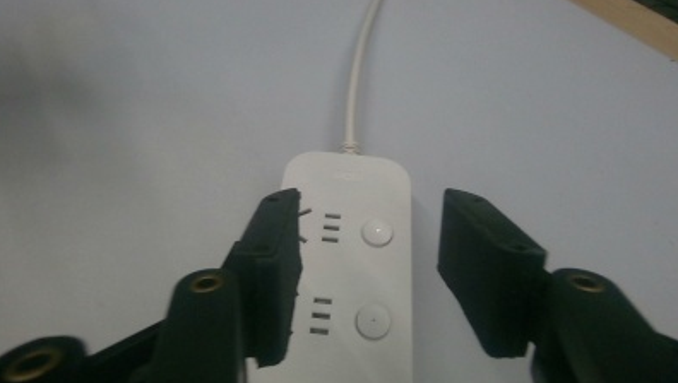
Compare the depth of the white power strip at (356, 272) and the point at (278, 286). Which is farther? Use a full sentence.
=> In this photo, of the white power strip at (356, 272) and the point at (278, 286), the more distant one is the white power strip at (356, 272).
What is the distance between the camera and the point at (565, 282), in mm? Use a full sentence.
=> From the viewpoint of this photo, the point at (565, 282) is 67mm away.
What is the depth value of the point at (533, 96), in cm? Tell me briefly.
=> The point at (533, 96) is at a depth of 28.8cm.
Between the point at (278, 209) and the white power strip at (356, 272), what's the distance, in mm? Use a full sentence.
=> Between the point at (278, 209) and the white power strip at (356, 272), the distance is 87mm.
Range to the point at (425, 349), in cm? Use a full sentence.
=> Seen from the camera, the point at (425, 349) lies at a depth of 18.3cm.
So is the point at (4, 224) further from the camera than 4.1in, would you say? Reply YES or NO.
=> YES
